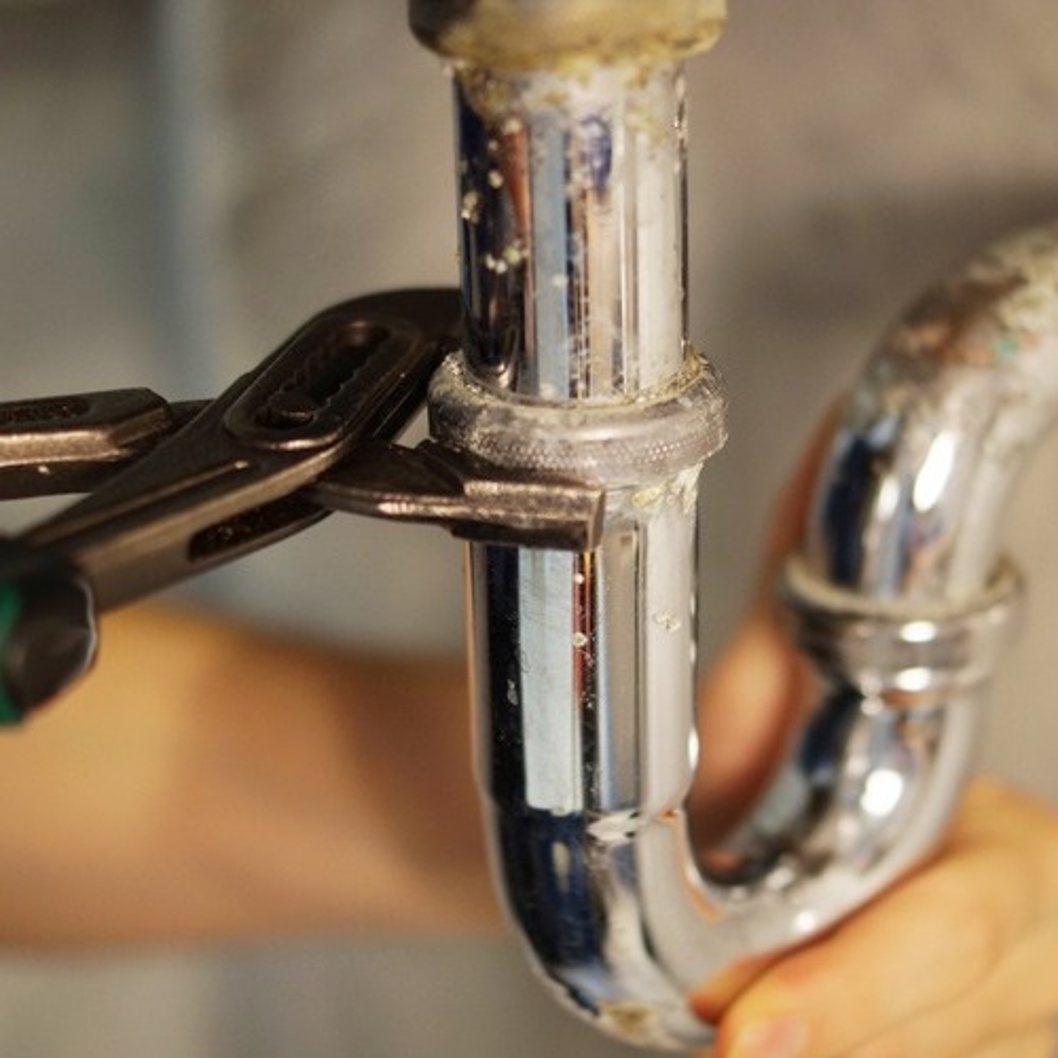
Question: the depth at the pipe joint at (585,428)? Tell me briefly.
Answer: Somewhere near 42 centimeters.

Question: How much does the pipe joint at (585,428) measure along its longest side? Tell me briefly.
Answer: My estimate is 5 centimeters.

